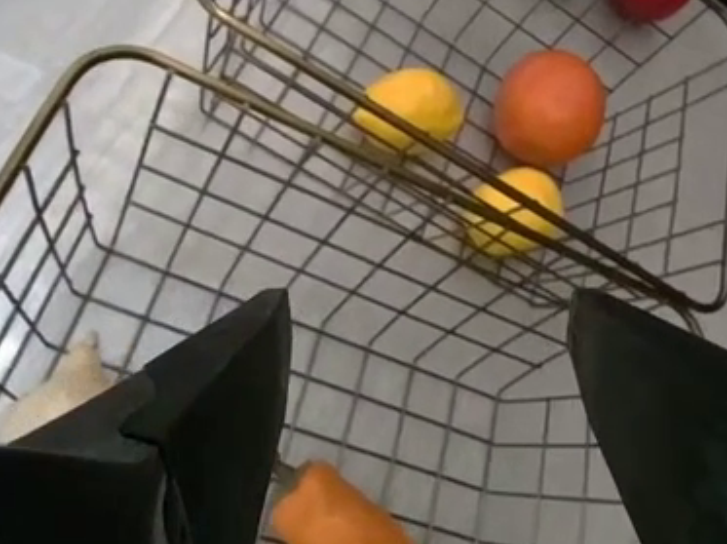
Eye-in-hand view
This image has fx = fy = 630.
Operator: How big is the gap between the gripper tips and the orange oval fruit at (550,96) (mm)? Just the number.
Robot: 318
